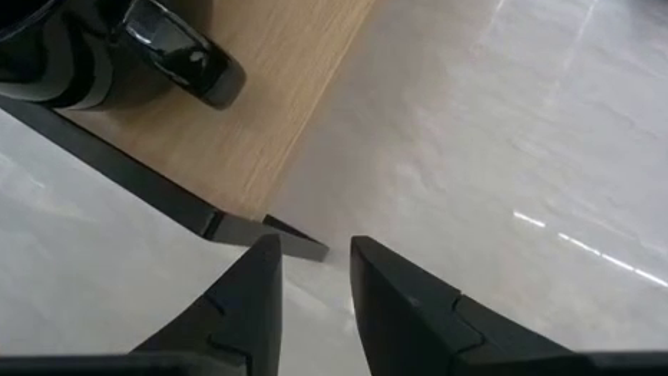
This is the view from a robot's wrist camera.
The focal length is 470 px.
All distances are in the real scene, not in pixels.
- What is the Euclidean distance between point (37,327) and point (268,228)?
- 27.8 cm
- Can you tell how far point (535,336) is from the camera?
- 6.9 cm
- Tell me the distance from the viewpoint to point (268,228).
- 19.4 cm
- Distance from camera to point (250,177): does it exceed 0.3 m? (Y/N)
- N
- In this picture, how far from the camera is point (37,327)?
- 35.0 cm
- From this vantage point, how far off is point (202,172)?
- 19.1 cm
